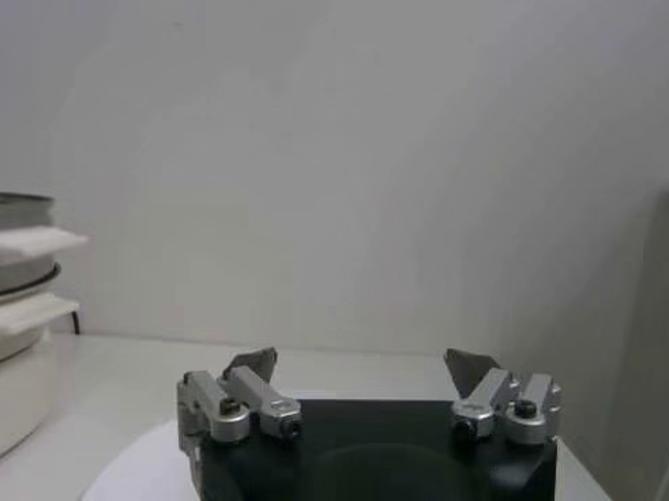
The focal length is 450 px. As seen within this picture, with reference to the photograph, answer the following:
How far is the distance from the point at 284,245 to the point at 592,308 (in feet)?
1.525

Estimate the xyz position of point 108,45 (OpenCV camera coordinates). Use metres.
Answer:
(-0.321, -0.291, 0.634)

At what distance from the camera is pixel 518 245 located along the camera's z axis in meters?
0.639

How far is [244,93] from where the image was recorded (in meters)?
0.628

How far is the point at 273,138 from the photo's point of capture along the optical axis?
633 millimetres

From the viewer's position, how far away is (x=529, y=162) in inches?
24.34

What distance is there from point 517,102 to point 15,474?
0.688 metres

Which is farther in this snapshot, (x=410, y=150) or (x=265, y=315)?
(x=265, y=315)

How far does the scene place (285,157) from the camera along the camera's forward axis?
0.636 meters

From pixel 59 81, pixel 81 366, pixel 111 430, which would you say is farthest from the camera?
pixel 59 81

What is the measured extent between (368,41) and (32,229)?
460 millimetres

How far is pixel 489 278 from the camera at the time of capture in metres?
0.650

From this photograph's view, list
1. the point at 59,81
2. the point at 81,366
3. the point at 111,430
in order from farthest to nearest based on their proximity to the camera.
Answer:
1. the point at 59,81
2. the point at 81,366
3. the point at 111,430

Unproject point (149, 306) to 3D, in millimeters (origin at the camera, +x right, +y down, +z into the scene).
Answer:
(-284, 87, 686)

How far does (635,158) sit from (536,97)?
166 millimetres

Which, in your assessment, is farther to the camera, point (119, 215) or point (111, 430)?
point (119, 215)

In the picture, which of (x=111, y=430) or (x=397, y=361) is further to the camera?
(x=397, y=361)

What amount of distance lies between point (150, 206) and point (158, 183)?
3.6 cm

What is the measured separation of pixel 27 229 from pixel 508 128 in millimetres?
573

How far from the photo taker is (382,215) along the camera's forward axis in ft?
2.105

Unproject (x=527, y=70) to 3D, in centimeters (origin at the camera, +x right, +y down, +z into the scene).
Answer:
(26.2, -24.4, 59.7)

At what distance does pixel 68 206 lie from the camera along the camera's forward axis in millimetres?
667

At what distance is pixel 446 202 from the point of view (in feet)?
2.079
